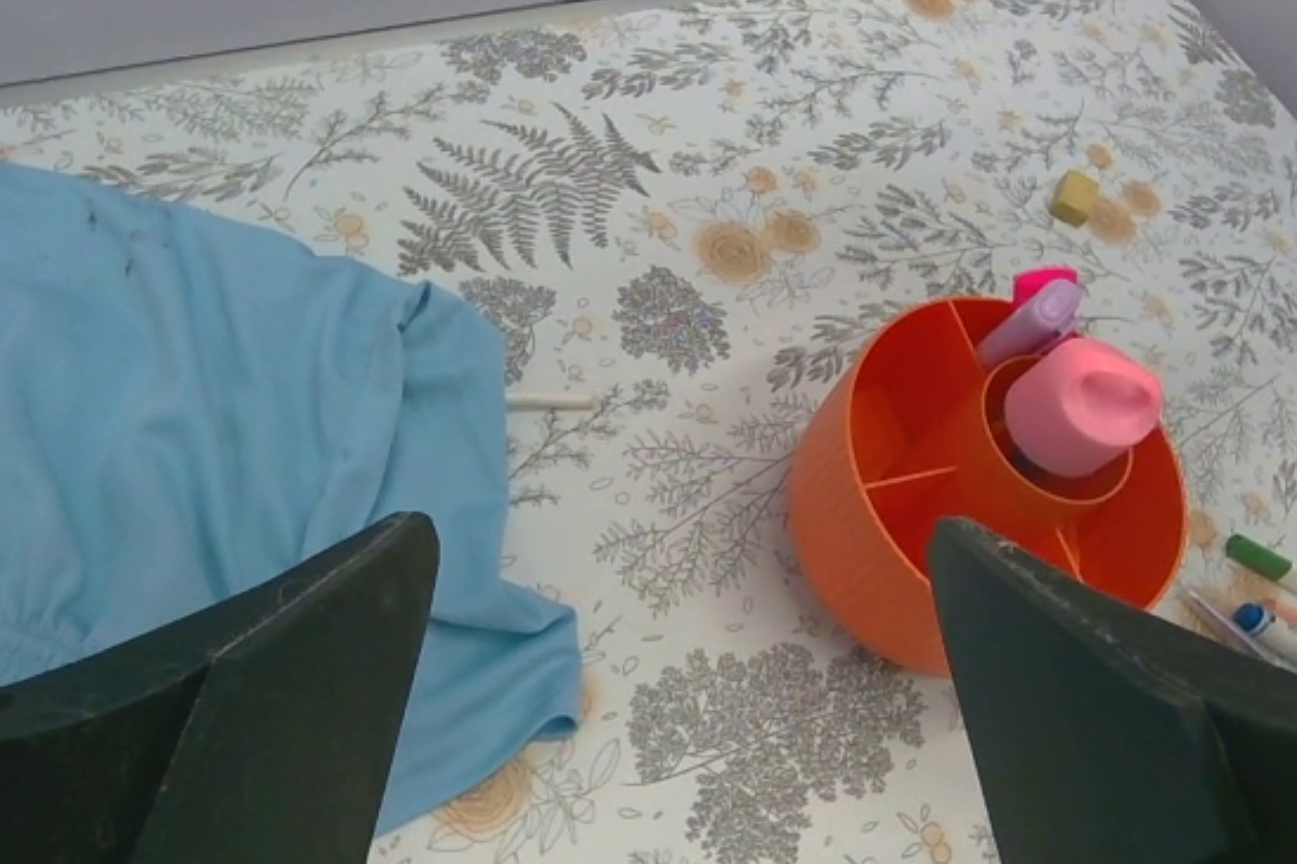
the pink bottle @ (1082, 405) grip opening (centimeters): 4.6
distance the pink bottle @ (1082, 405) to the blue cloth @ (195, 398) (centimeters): 32.6
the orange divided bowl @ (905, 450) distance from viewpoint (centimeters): 40.1
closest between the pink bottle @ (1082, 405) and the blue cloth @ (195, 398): pink bottle
